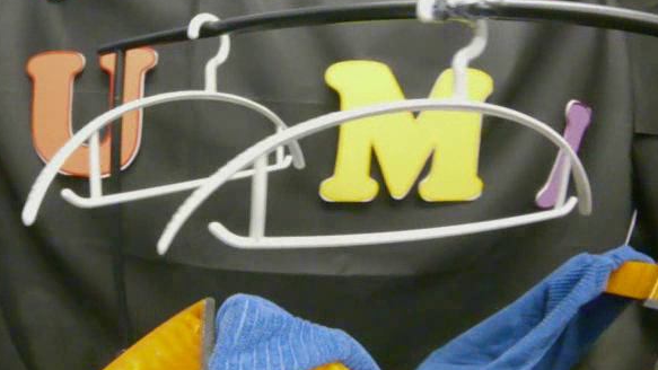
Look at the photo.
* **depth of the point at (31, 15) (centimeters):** 48.5
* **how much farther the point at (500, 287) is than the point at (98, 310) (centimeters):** 10.5
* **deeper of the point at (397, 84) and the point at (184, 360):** point at (397, 84)
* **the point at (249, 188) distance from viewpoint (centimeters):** 61.5
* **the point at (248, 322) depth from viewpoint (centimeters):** 10.9
